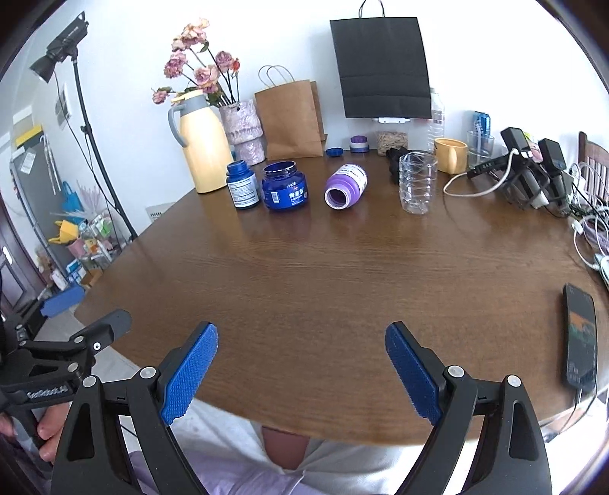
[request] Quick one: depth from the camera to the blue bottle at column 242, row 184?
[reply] I'd say 445 millimeters.
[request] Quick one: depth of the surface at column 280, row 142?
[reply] I'd say 726 millimeters.
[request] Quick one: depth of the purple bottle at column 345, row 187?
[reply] I'd say 367 millimeters.
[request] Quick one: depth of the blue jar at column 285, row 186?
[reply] I'd say 401 millimeters.
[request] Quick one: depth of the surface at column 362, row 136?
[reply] I'd say 669 millimeters.
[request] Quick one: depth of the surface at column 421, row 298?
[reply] I'd say 232 millimeters.
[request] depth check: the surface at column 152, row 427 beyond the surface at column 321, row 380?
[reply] no
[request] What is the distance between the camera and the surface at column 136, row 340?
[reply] Somewhere near 250 millimeters.
